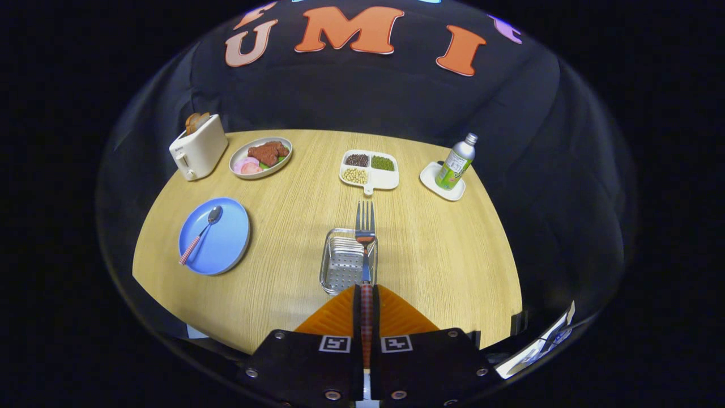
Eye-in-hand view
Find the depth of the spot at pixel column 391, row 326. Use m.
0.082 m.
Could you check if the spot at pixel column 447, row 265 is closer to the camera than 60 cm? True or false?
True.
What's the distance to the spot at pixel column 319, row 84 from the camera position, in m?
0.509 m.
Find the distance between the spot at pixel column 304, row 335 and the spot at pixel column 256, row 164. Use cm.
51.6 cm.
